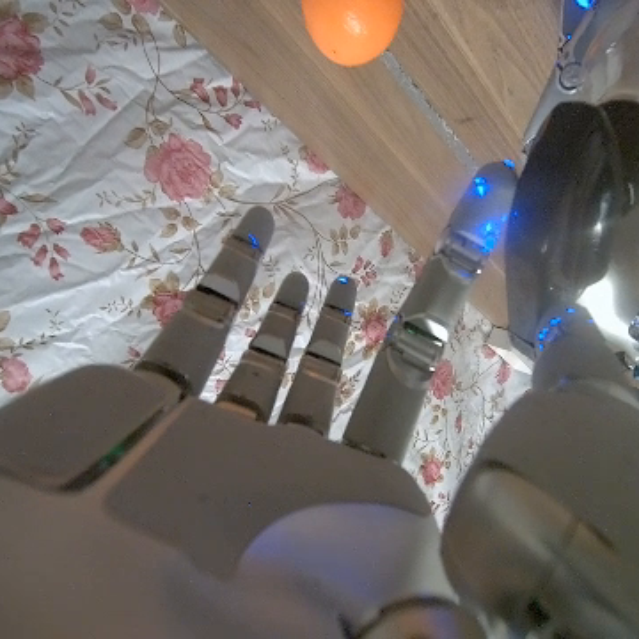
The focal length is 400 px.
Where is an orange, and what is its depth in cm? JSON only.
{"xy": [350, 25], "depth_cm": 27.1}
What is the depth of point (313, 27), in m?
0.28
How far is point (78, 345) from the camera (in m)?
0.51
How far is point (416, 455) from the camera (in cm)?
76.9
